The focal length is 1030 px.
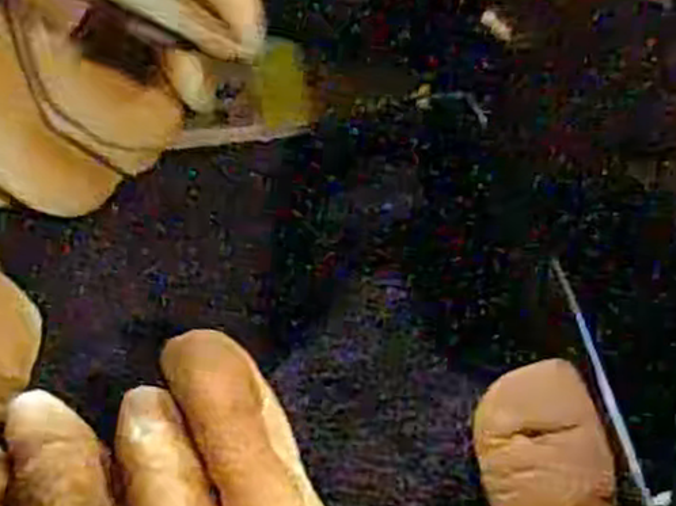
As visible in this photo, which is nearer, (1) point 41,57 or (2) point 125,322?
(1) point 41,57

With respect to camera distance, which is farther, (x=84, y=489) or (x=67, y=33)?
(x=67, y=33)

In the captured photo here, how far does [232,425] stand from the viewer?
1.770ft

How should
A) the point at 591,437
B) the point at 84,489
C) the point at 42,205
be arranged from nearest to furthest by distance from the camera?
the point at 84,489
the point at 591,437
the point at 42,205

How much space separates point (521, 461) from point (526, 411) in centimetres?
3.0

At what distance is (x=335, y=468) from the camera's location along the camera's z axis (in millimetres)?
700

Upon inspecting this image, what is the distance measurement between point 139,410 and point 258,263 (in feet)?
0.730

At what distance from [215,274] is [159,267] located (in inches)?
1.58

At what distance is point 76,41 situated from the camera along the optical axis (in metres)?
0.640

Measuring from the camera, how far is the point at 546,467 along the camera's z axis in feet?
1.889

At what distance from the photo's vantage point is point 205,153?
727mm

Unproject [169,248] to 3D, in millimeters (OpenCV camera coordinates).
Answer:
(-121, -3, 727)

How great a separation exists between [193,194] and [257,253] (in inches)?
2.45

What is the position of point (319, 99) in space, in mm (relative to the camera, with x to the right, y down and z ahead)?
(-13, -109, 727)

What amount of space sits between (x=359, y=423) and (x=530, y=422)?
6.13 inches

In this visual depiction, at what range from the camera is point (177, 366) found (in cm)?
56.0

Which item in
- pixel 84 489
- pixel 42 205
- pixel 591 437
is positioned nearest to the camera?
pixel 84 489

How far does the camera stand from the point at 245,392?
0.561 meters

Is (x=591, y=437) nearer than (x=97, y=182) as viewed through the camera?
Yes

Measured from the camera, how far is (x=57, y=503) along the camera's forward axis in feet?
1.637

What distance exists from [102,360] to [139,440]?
196 mm

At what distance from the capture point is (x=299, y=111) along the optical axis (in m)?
0.730

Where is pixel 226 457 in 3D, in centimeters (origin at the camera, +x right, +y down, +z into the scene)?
(-5.8, 10.5, 52.5)
